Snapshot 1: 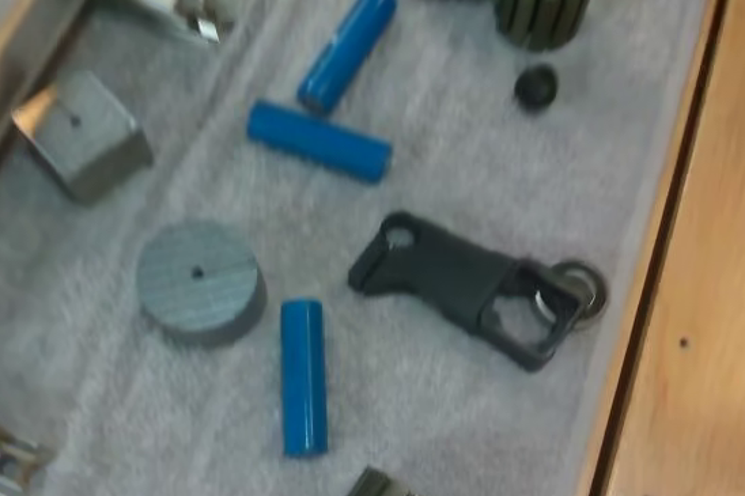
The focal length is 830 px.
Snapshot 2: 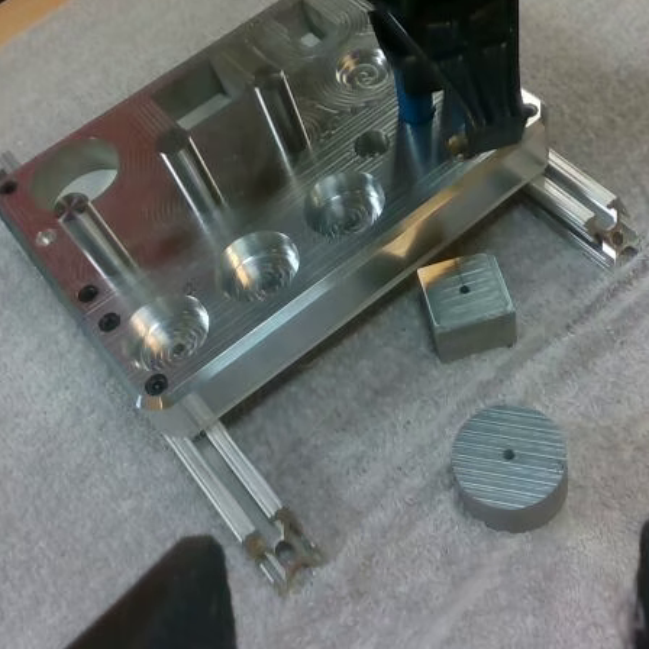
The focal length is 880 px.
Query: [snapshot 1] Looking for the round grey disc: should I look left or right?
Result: left
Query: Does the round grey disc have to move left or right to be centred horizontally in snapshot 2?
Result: left
